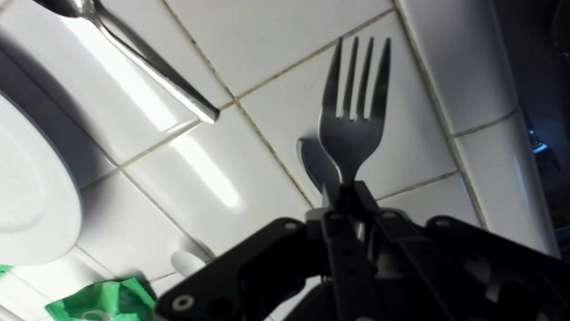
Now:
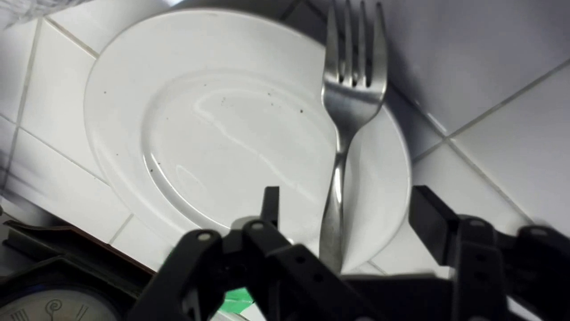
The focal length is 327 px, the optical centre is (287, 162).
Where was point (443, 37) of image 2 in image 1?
[95, 91]
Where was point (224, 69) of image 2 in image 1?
out of view
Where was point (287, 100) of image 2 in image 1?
out of view
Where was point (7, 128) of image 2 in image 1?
out of view
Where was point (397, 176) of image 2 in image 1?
[64, 186]
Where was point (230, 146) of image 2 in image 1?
out of view
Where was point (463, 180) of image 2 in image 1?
[138, 199]
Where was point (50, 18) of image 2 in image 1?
out of view
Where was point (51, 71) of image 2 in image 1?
out of view
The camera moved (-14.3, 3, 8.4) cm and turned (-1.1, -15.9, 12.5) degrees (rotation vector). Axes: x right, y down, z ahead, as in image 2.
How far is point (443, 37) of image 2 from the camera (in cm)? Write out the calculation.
Same point in image 1: (95, 91)
Lens distortion: small
Without the rotation = (95, 91) rotated by (1.1, 15.9, -12.5) degrees = (192, 122)
Shift in x = 192 - 443 = -251 px
Pixels from centre = 192 - 287 = -95 px
Depth = (focal length * move right - pixels from centre * move ahead) / shift = (327 * (-14.3) - (-95) * 8.4) / (-251) = (-4676.1 - (-798)) / (-251) = -3878.1 / (-251) = 15.5 cm
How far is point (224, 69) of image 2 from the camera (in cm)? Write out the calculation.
Same point in image 1: out of view, so can't triangulate
Depth ~ 16.9 cm
